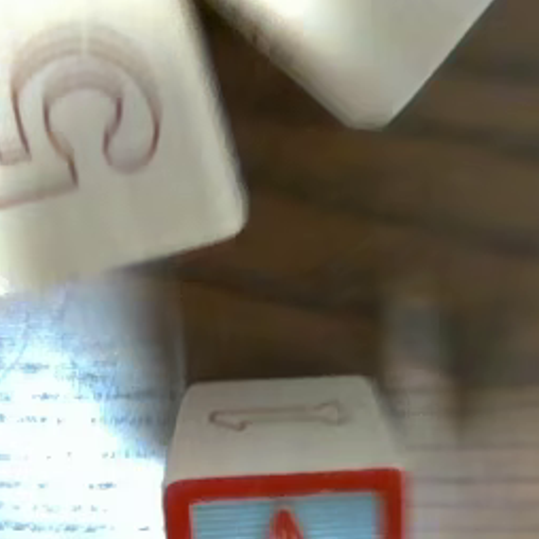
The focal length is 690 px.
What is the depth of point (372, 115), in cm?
7.2
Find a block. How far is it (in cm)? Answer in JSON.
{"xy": [37, 54], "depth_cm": 6.4}
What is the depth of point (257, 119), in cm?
9.7
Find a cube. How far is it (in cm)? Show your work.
Pixel: (283, 503)
Edge pixels: (168, 524), (402, 524)
Span in pixels = 402 − 168 = 234 px
True span ≈ 2.8 cm
Depth = focal length × true span / span in pixels = 690 × 2.8 / 234 = 8.3 cm
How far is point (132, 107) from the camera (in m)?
0.07
